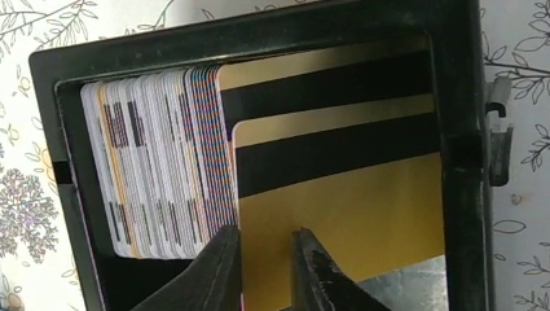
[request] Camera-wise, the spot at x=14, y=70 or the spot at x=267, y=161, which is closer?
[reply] Between the spot at x=14, y=70 and the spot at x=267, y=161, the one more in the foreground is the spot at x=267, y=161.
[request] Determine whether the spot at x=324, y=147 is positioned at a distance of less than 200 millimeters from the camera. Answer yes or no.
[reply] Yes
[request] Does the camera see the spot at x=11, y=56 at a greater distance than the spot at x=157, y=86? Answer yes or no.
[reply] Yes
